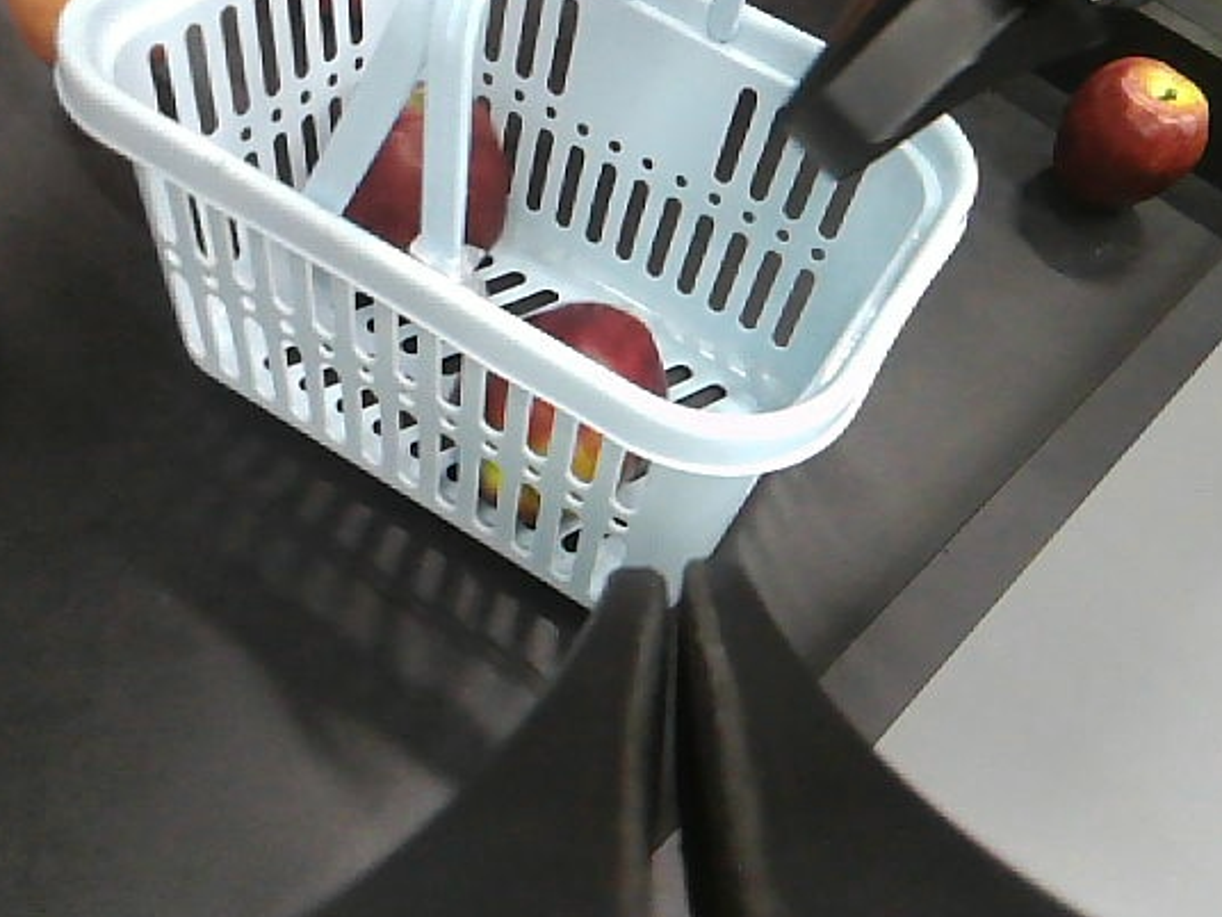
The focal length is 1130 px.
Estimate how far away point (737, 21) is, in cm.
40.9
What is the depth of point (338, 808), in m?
0.362
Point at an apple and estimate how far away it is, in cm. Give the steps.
Position in the image: (1136, 122)
Endpoints: (1080, 86), (1175, 181)
Apparent span = sqrt((1175 - 1080)^2 + (181 - 86)^2) = 134 px
Real span: about 7.2 cm
Distance = focal length * real span / apparent span = 1130 * 7.2 / 134 = 60.7 cm
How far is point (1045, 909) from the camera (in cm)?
6.2
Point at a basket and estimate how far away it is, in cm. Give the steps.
Position in the image: (249, 58)
Endpoints: (237, 389), (762, 14)
Apparent span = sqrt((762 - 237)^2 + (389 - 14)^2) = 645 px
Real span: about 23.6 cm
Distance = focal length * real span / apparent span = 1130 * 23.6 / 645 = 41.3 cm
